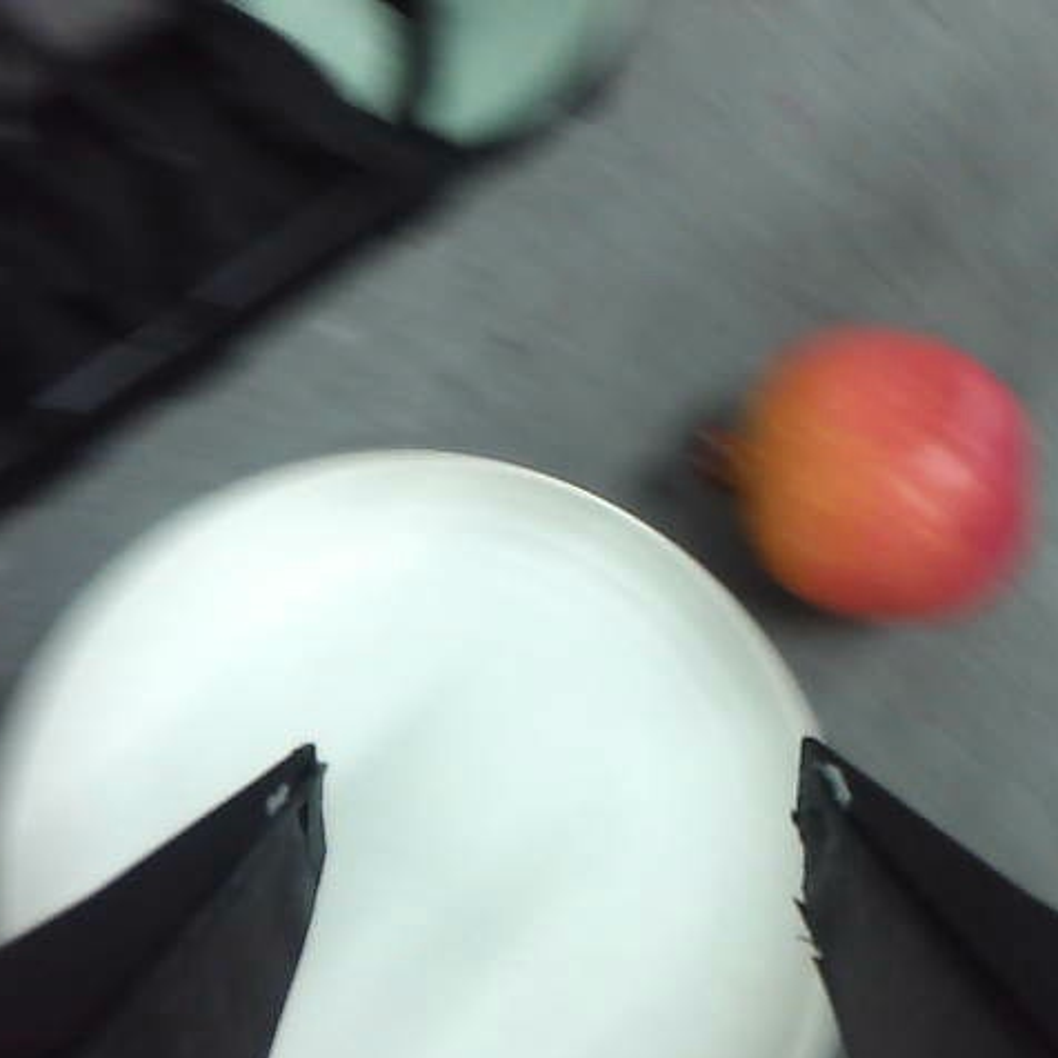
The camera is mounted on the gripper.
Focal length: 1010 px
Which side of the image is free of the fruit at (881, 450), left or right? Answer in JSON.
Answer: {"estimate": "left"}
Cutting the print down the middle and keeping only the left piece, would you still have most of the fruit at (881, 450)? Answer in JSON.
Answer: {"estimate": "no"}
